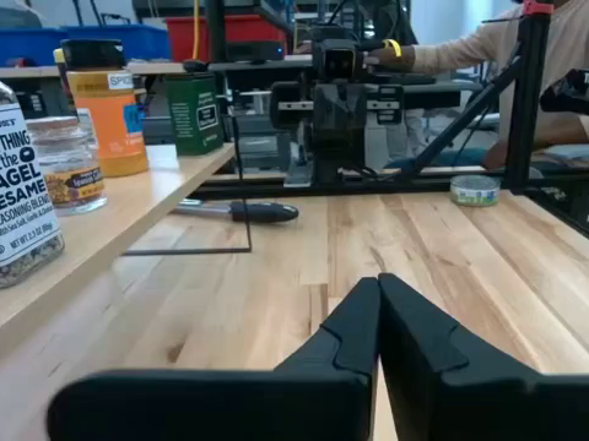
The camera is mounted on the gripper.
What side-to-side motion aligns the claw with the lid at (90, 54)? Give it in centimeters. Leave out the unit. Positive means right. -21.5
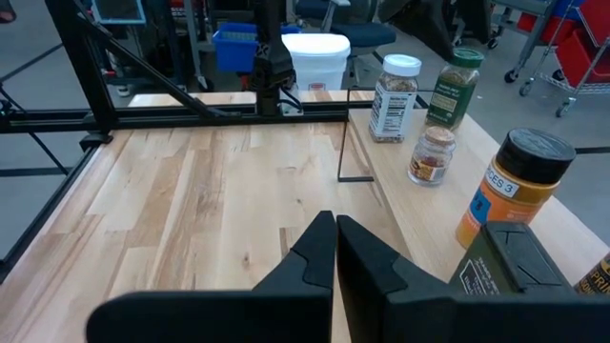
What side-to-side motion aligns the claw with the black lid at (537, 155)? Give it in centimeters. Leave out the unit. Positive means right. 15.0
